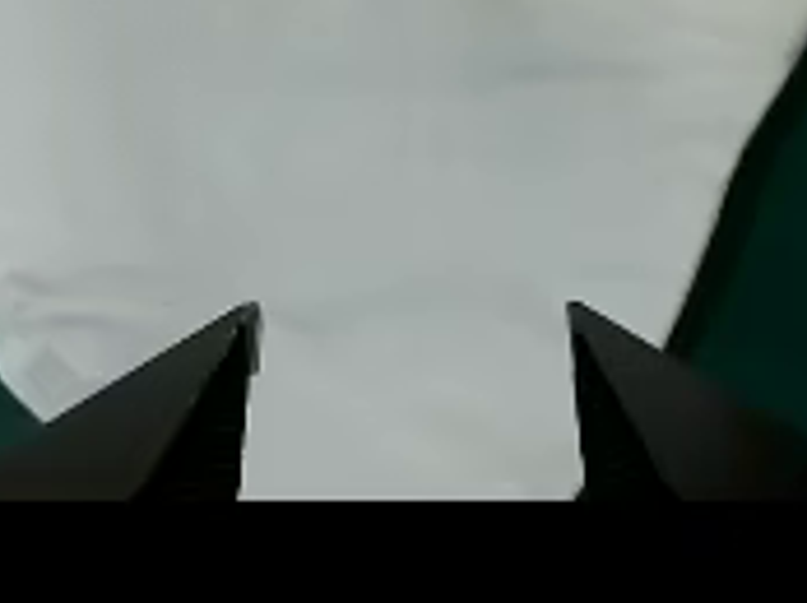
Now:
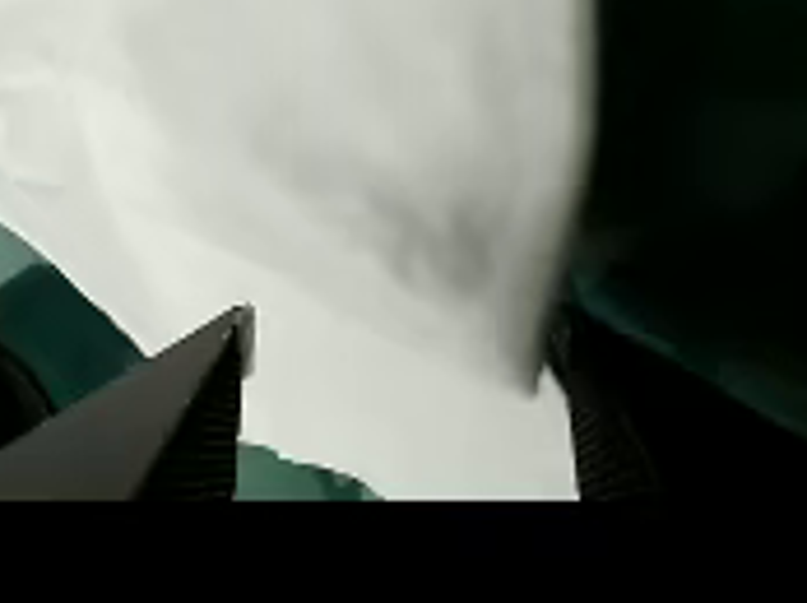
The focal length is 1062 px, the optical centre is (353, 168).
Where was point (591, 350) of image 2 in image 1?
on the gripper
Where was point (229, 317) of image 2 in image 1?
on the gripper
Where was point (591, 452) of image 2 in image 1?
on the gripper
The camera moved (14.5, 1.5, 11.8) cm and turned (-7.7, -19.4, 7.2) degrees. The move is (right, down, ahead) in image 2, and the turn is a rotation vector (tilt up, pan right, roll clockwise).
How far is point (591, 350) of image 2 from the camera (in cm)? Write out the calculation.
Match in image 1: it moves with the camera, so can't triangulate
Depth by eye: about 14.7 cm
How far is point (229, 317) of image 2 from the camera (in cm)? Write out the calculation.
Match in image 1: it moves with the camera, so can't triangulate
Depth by eye: about 16.0 cm
